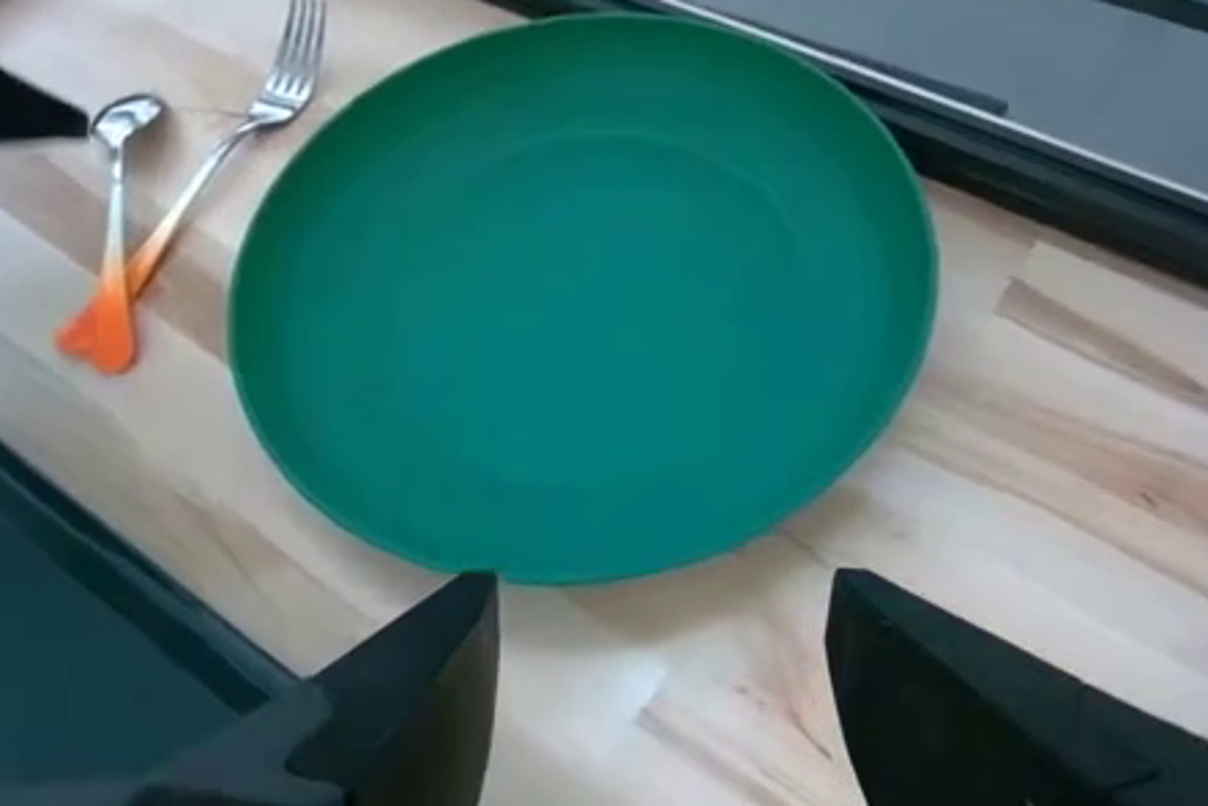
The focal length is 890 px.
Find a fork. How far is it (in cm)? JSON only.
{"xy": [288, 86], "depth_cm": 45.6}
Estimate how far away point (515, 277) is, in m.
0.363
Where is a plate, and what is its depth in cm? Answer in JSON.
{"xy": [586, 277], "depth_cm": 35.9}
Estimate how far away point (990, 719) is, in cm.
7.2
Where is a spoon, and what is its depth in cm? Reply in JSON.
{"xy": [129, 113], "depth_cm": 45.9}
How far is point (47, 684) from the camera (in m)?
0.308
